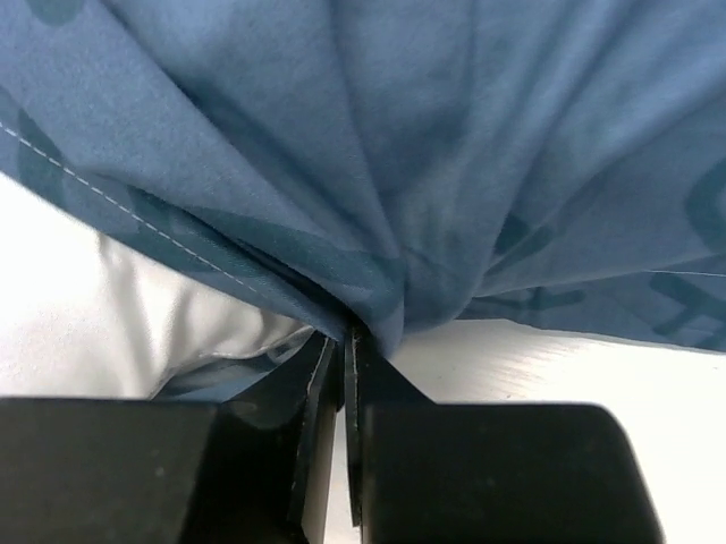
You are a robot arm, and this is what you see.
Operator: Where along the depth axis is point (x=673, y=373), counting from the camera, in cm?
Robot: ~23.5 cm
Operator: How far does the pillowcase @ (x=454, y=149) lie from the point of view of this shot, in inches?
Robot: ~4.5 in
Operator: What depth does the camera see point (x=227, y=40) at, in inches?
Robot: ~3.5 in
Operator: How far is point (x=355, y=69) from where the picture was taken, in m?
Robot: ~0.100 m
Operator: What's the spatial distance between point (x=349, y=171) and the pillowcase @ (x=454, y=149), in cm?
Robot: ~2.9 cm
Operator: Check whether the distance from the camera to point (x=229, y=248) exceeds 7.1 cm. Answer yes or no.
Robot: Yes
